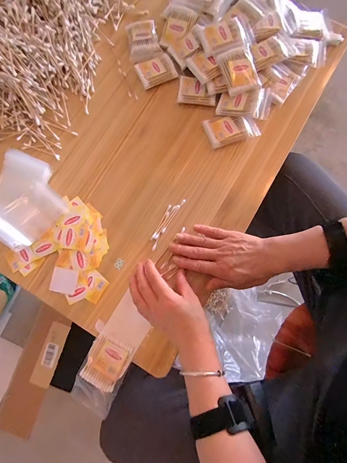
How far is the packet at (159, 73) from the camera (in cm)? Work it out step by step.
Endpoints: (139, 79), (173, 63)
Real size: about 7.8 cm
Size in the image = sqrt((173 - 139)^2 + (79 - 63)^2) = 38 px
Focal length: about 240 px
Distance from the camera = focal length * real size / size in the image = 240 * 7.8 / 38 = 49.3 cm
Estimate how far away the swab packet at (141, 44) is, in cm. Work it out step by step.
Endpoints: (136, 21), (147, 60)
Real size: about 8.6 cm
Size in the image = sqrt((147 - 136)^2 + (60 - 21)^2) = 41 px
Distance from the camera = focal length * real size / size in the image = 240 * 8.6 / 41 = 50.3 cm
